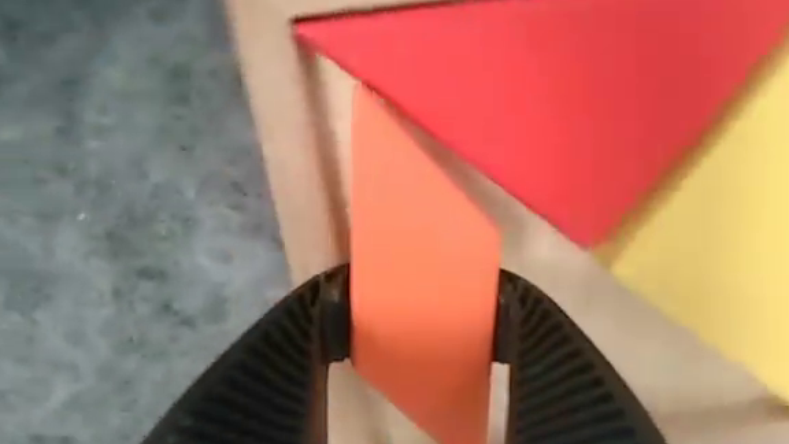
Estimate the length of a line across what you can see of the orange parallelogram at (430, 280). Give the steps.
Real size: about 2.6 cm
Opposite edges: (349, 280), (497, 280)
Size in the image = 497 - 349 = 148 px
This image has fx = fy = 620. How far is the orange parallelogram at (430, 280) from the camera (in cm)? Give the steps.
Depth = focal length * real size / size in the image = 620 * 2.6 / 148 = 10.9 cm
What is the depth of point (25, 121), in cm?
10.8
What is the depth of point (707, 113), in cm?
11.4
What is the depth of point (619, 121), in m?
0.11
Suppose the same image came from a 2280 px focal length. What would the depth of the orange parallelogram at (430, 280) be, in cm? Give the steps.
Depth = focal length * real size / size in the image = 2280 * 2.6 / 148 = 40.1 cm
